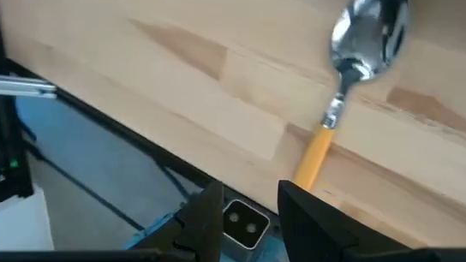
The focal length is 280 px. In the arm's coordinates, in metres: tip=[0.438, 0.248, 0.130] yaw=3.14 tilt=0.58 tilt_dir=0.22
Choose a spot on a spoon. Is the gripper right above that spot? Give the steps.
Spoon: at (369, 32)
Spot straight below the gripper: (335, 101)
Gap right in the image: about 0.014 m
Gap up in the image: about 0.051 m
Image right, in the arm's axes = (cos(yaw), sin(yaw)) = (cos(3.14), sin(3.14)) = (-1.000, 0.002)
Image up, in the arm's axes = (-sin(yaw), cos(yaw)) = (-0.002, -1.000)
Move = gap right * image right + gap up * image up = 0.014 * (-1.000, 0.002) + 0.051 * (-0.002, -1.000) = (-0.014, -0.051) m
New position = tip + move = (0.438, 0.248) + (-0.014, -0.051) = (0.424, 0.197) m
Length of the move = sqrt((-0.014)^2 + (-0.051)^2) = 0.053 m
Lined up (within 0.02 m)? 0.053 >= 0.02, so no
